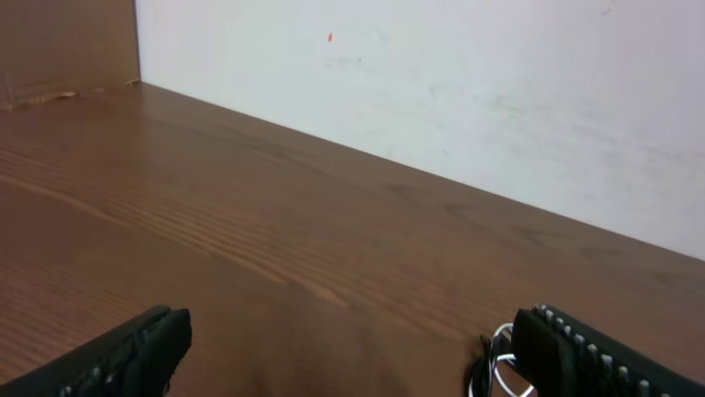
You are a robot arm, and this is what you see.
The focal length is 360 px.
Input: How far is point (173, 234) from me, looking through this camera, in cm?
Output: 34.8
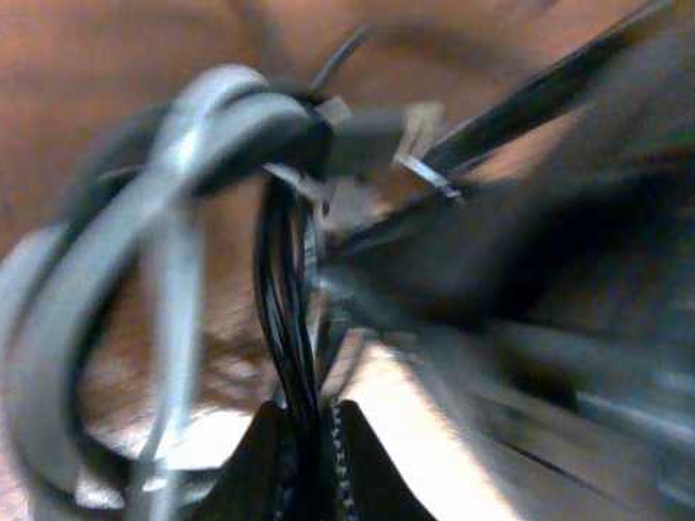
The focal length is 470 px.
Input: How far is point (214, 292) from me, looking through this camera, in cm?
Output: 13.4
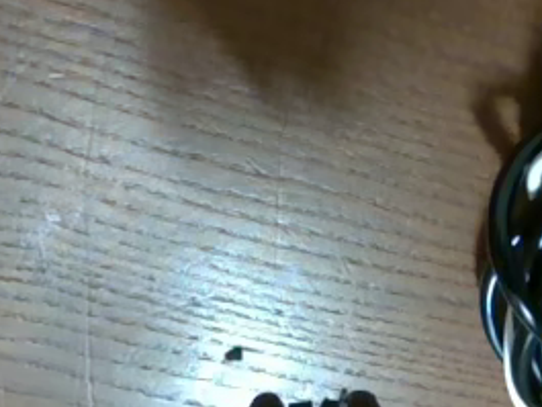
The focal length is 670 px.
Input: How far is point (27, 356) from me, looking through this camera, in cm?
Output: 15.1
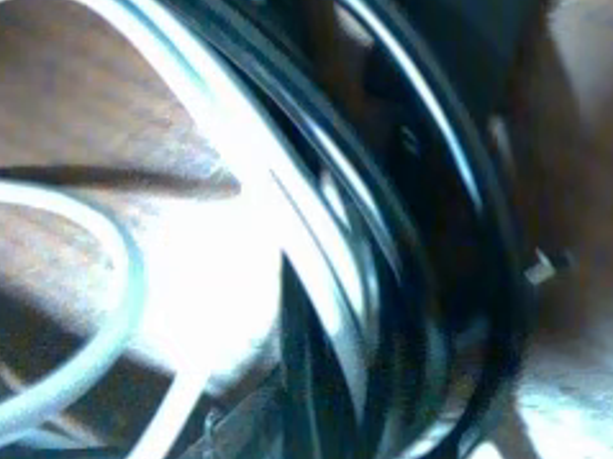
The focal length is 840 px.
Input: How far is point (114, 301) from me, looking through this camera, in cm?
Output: 12.0
